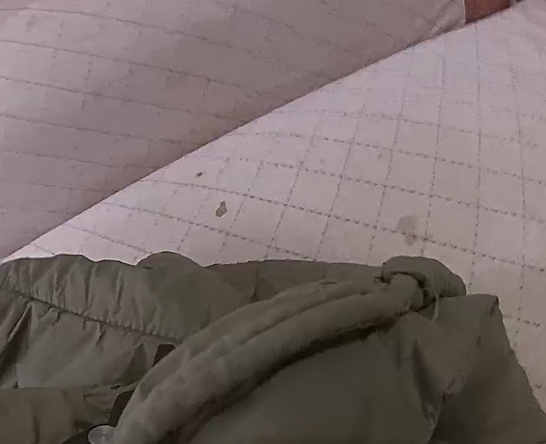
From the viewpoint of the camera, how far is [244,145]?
0.356 m

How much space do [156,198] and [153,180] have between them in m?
0.025

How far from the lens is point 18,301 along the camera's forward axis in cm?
16.8

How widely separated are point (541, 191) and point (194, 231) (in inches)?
10.37

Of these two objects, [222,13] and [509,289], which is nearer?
[509,289]

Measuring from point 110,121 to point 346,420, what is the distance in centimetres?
33.5

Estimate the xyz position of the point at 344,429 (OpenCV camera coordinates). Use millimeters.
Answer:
(13, 35, 64)

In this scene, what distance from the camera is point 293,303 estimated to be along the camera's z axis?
0.273ft

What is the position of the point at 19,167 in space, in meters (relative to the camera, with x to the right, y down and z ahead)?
(-0.234, -0.056, 0.328)

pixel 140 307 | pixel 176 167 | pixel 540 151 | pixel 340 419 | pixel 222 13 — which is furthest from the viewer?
pixel 176 167

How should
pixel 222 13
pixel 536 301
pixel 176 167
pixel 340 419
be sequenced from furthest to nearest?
pixel 176 167 → pixel 222 13 → pixel 536 301 → pixel 340 419

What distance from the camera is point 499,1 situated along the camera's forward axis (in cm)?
37.2

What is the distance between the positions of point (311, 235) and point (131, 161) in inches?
7.46

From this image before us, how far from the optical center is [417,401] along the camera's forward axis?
7.5cm

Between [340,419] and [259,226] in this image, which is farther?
[259,226]

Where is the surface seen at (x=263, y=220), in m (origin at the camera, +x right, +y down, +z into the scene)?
(-0.007, -0.001, 0.300)

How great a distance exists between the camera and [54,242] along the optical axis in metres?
0.362

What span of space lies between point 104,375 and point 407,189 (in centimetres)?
22.7

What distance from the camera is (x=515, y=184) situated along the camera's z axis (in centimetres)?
25.6

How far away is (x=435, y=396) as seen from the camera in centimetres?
7.5

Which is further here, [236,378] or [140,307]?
[140,307]

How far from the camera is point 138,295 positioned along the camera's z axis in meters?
0.165

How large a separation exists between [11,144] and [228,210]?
0.211 metres
